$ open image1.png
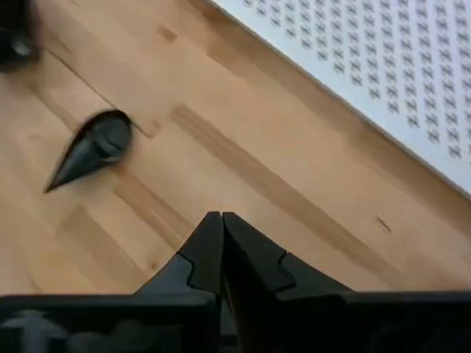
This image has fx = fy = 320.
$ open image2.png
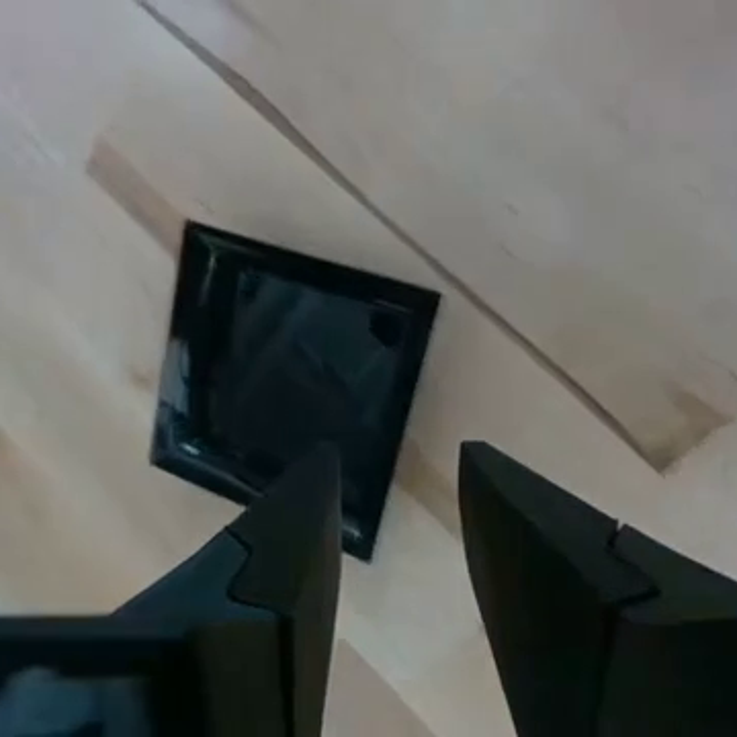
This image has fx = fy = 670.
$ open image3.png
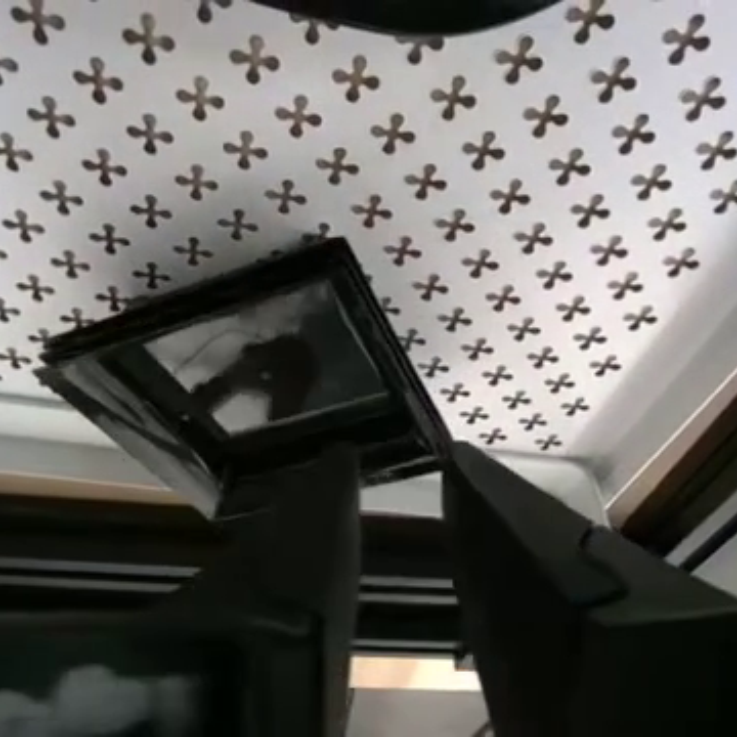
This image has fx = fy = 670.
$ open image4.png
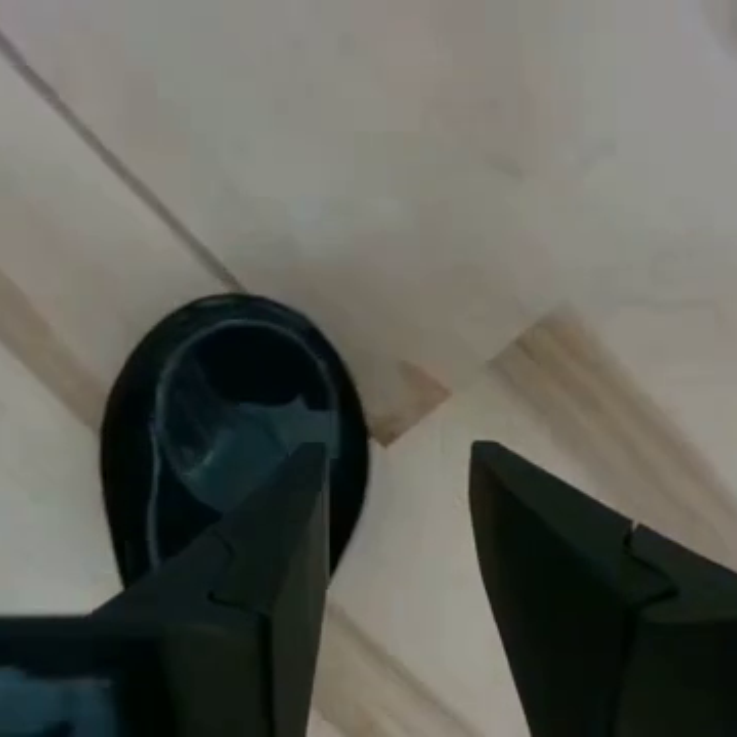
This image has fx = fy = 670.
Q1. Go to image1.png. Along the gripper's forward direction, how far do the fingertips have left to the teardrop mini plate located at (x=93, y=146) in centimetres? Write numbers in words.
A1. Seventeen centimetres

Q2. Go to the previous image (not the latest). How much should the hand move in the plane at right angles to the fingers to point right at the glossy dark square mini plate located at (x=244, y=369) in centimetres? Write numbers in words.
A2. Left: three centimetres, up: one centimetre

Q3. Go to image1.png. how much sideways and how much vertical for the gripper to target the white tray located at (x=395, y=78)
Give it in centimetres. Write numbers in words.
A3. Right: thirteen centimetres, up: four centimetres

